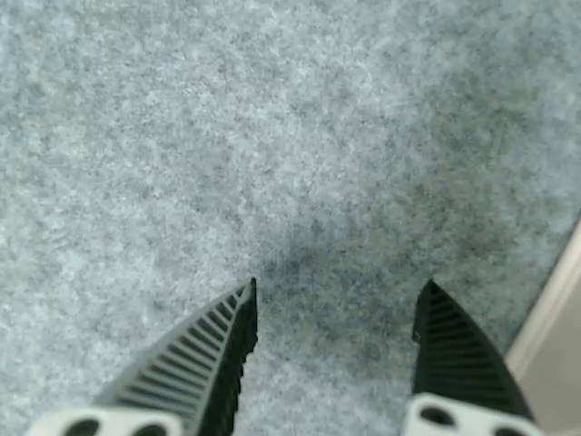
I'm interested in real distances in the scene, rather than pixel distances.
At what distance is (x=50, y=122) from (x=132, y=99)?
28 mm

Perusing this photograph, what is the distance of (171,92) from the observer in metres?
0.13

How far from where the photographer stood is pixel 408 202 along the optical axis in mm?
138

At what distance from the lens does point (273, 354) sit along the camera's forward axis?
0.506ft

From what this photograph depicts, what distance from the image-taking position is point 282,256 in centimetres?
14.4

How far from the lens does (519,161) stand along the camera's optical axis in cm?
13.4

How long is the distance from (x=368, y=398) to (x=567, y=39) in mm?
140

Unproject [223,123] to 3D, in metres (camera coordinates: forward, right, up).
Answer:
(0.133, -0.019, 0.030)

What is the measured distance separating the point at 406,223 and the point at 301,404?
81 mm

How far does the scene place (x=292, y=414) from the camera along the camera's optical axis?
0.530ft

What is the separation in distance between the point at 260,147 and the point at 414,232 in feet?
0.20

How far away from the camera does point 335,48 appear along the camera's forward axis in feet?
0.42

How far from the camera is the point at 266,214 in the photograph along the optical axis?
14.1 cm

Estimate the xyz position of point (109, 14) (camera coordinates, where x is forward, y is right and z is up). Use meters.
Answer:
(0.125, -0.053, 0.061)

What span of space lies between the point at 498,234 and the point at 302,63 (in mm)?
87

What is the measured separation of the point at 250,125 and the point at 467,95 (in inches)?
2.77

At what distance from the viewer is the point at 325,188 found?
0.452 feet

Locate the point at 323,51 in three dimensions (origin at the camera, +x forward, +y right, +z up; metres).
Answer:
(0.127, 0.012, 0.051)
